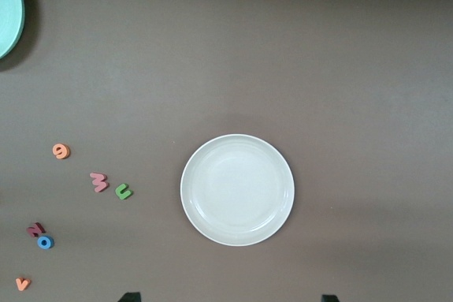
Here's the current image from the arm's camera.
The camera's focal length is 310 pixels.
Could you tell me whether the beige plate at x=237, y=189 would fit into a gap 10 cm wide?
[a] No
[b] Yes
a
